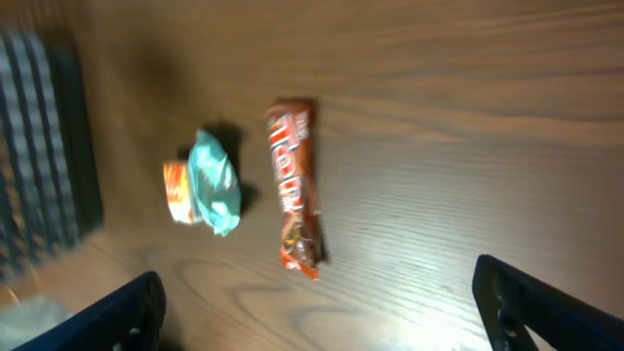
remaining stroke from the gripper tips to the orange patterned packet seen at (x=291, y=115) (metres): 0.222
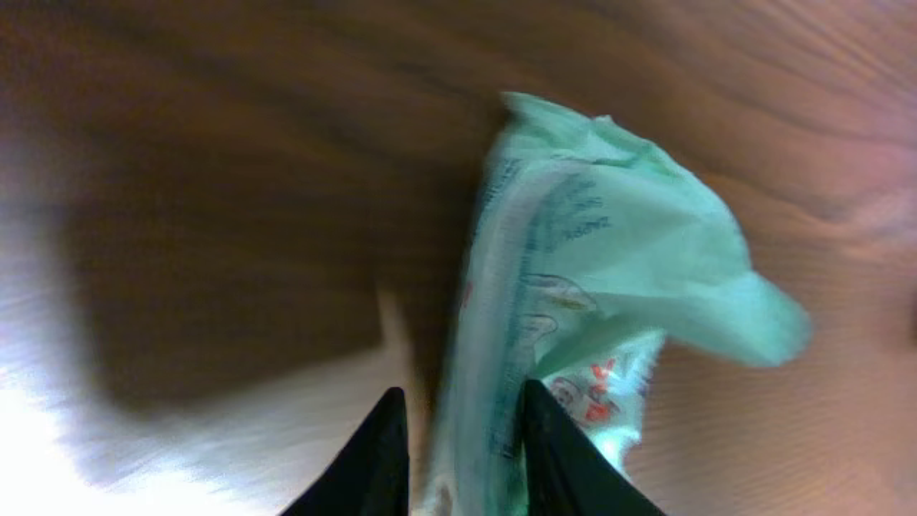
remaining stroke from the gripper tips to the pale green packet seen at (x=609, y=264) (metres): 0.037
